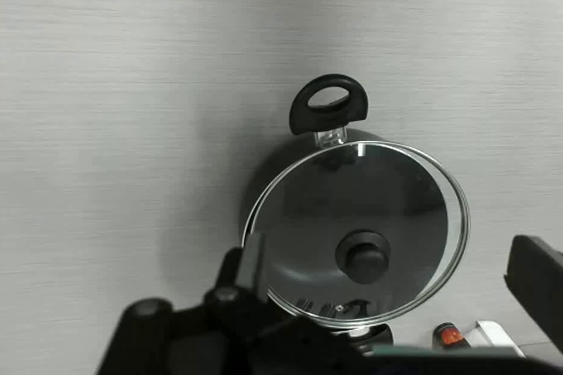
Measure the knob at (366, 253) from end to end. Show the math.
Actual size ≈ 5.8 cm
Opposite edges: (346, 275), (383, 236)
Apparent size = √((383 − 346)² + (275 − 236)²) = 54 px
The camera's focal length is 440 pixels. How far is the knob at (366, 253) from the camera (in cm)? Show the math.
Distance = focal length × actual size ÷ apparent size = 440 × 5.8 ÷ 54 = 47.3 cm
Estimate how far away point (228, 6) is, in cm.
48.2
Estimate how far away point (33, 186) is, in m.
0.521
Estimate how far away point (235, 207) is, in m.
0.577
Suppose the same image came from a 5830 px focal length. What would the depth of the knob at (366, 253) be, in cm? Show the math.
Distance = focal length × actual size ÷ apparent size = 5830 × 5.8 ÷ 54 = 626.2 cm
